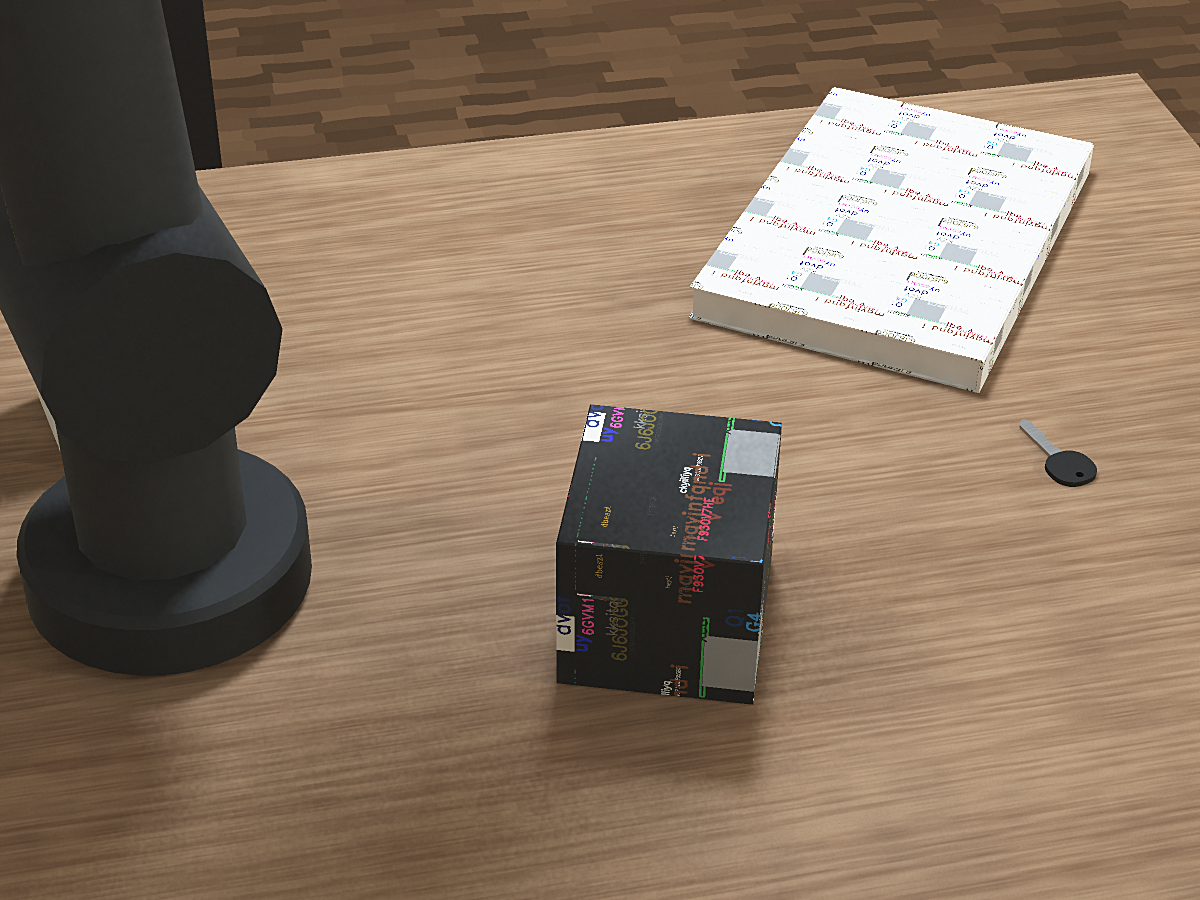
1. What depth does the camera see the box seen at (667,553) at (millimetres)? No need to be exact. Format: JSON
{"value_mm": 876}
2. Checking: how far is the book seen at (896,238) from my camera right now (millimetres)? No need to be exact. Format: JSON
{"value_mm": 1170}
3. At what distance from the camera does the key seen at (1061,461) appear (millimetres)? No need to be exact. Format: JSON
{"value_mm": 1049}
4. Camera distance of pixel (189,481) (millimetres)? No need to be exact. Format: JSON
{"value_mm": 904}
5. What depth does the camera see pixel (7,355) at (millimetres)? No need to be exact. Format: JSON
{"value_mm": 1115}
